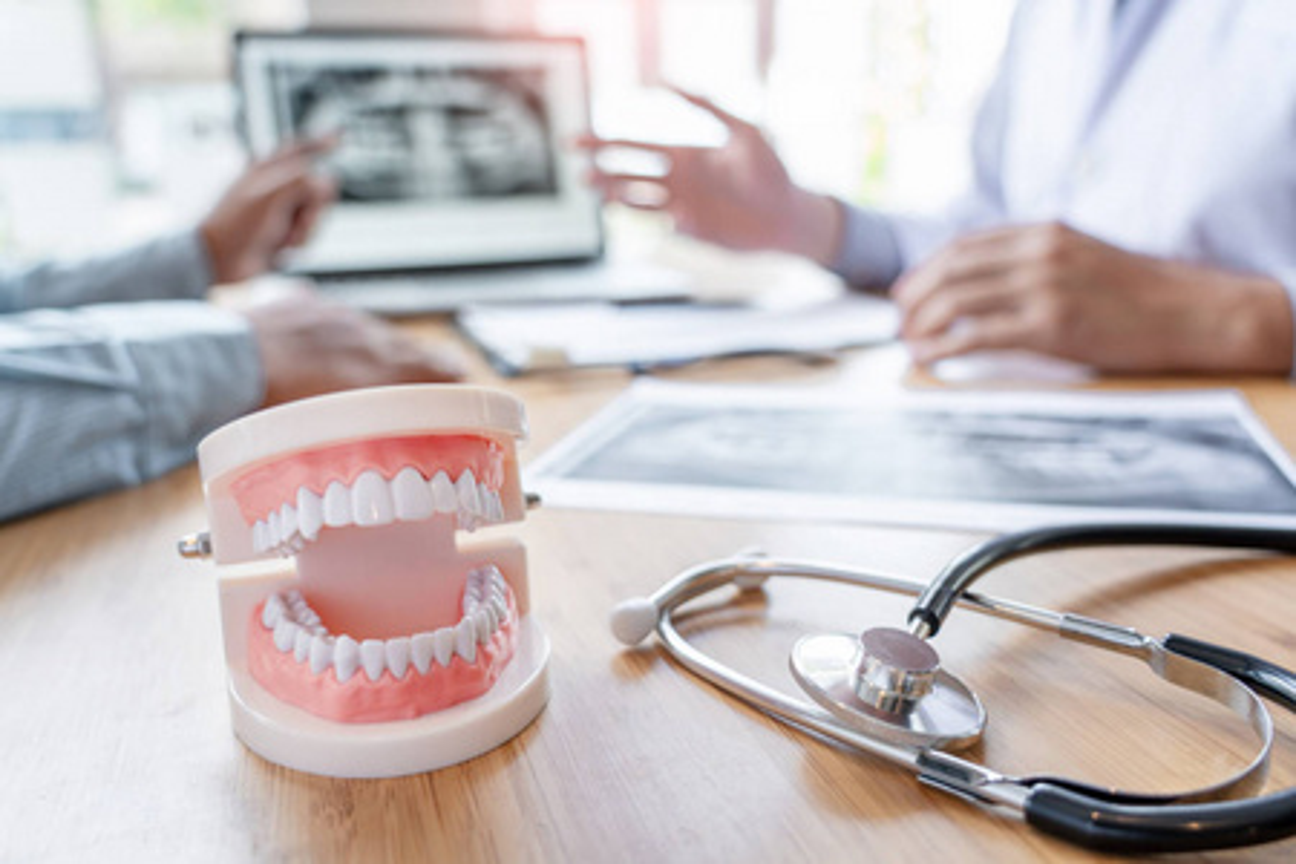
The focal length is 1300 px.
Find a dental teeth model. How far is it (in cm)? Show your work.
Position in the image: (375, 580)
Opposite edges: (358, 393), (393, 773)
Span in pixels = sqrt((393 - 358)**2 + (773 - 393)**2) = 382 px
Physical span ~ 10.1 cm
Depth = focal length * physical span / span in pixels = 1300 * 10.1 / 382 = 34.4 cm
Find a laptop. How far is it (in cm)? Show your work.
Position in the image: (444, 165)
Opposite edges: (237, 56), (681, 298)
Span in pixels = sqrt((681 - 237)**2 + (298 - 56)**2) = 506 px
Physical span ~ 33.5 cm
Depth = focal length * physical span / span in pixels = 1300 * 33.5 / 506 = 86.1 cm
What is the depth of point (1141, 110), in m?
0.672
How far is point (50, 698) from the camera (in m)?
0.363
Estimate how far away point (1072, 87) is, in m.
0.711
